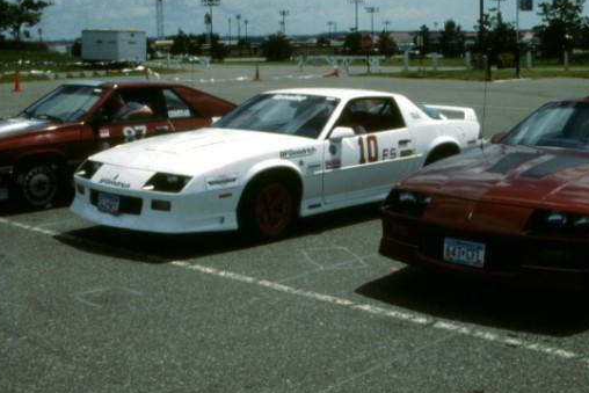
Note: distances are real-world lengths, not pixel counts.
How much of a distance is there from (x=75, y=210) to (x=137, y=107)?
2.23 m

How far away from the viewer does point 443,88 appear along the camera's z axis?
30.0 meters

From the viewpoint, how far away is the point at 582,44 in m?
62.9

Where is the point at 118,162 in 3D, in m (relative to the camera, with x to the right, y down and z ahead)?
(-1.46, -0.28, 7.58)

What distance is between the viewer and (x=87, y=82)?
33.3 feet

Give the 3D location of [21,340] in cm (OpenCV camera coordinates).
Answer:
(-155, 81, 520)

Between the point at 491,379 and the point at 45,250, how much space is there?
430 cm

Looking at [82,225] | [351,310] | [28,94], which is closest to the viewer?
[351,310]

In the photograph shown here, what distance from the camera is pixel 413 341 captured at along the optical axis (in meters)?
5.09

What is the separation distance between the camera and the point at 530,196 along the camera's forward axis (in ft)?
18.1

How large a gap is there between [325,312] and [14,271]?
2.55 m

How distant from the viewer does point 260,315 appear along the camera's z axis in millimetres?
5623

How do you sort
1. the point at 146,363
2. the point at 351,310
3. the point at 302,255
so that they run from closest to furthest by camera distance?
the point at 146,363 < the point at 351,310 < the point at 302,255

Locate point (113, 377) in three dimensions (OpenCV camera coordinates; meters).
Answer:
(-0.91, 0.91, 4.58)

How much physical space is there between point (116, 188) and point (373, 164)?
8.14ft

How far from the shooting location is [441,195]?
19.1 feet

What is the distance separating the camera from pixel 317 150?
7.95 meters

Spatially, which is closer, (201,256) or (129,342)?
(129,342)

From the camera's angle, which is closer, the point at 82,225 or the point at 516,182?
the point at 516,182

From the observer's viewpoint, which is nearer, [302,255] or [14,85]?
[302,255]

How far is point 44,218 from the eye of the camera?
8.91 m

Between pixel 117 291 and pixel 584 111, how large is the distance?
12.5ft

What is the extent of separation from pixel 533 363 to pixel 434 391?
2.29 feet
